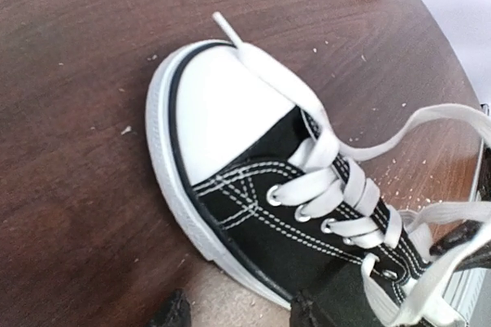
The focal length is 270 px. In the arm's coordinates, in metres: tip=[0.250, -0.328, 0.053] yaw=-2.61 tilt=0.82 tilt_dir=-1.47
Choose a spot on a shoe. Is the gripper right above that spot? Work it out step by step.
Shoe: pixel (297, 210)
Going straight down, the gripper lands at: (206, 286)
Offset right in the picture ~ 0.029 m
Offset up in the picture ~ 0.037 m
Picture right, in the arm's axes = (cos(yaw), sin(yaw)) = (cos(-2.61), sin(-2.61)) = (-0.862, -0.507)
Picture up, in the arm's axes = (-sin(yaw), cos(yaw)) = (0.507, -0.862)
Move = offset right * picture right + offset up * picture up = 0.029 * (-0.862, -0.507) + 0.037 * (0.507, -0.862) = (-0.006, -0.047) m
New position = tip + move = (0.250, -0.328) + (-0.006, -0.047) = (0.244, -0.375) m
Distance to move = sqrt((-0.006)**2 + (-0.047)**2) = 0.047 m
Lined up (within 0.02 m)? 0.047 >= 0.02, so no
